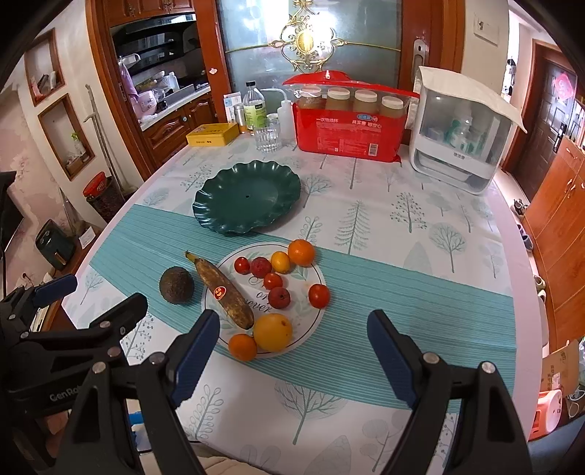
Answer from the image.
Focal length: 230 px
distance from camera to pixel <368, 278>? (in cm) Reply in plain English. Seen from the camera, pixel <368, 278> lies at a depth of 35.4 cm.
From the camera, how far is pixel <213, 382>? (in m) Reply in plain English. The camera is separated from pixel <213, 382> by 0.273 m.
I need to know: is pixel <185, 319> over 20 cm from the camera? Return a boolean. True
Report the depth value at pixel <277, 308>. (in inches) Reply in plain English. The camera sees pixel <277, 308> at a depth of 12.7 in.
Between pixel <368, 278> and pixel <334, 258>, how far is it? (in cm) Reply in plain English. The distance of pixel <334, 258> from pixel <368, 278> is about 6.8 cm.
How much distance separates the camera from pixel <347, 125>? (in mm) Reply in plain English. The distance between the lens and pixel <347, 125> is 479 mm.
